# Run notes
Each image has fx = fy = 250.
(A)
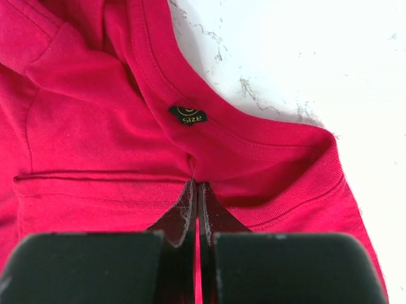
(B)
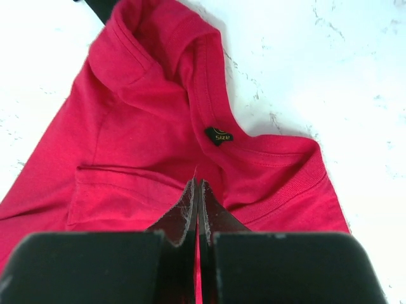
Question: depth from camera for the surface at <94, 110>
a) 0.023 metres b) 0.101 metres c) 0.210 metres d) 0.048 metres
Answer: c) 0.210 metres

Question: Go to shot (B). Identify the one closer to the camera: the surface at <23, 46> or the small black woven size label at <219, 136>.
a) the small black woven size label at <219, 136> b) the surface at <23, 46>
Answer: a) the small black woven size label at <219, 136>

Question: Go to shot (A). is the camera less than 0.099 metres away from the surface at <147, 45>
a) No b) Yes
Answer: a) No

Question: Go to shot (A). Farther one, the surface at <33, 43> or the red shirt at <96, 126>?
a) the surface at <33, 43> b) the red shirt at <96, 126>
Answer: b) the red shirt at <96, 126>

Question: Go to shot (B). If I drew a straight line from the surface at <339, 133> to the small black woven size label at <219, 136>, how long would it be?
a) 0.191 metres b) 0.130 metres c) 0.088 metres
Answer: c) 0.088 metres

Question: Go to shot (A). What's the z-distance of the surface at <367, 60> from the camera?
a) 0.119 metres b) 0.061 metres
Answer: a) 0.119 metres

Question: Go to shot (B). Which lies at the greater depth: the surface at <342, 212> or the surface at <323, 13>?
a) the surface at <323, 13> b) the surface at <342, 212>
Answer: b) the surface at <342, 212>

